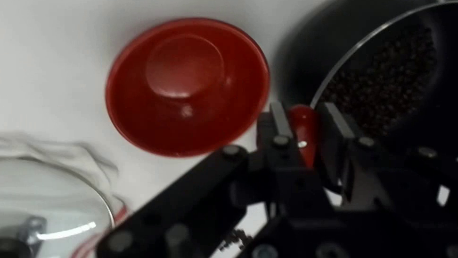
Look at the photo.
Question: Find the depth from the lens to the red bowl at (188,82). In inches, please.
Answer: I'd say 15.5 in.

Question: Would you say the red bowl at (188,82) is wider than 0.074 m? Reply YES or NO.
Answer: YES

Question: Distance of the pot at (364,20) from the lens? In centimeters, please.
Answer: About 30.6 cm.

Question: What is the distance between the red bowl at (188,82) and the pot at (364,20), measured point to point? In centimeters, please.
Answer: It's about 19.6 cm.

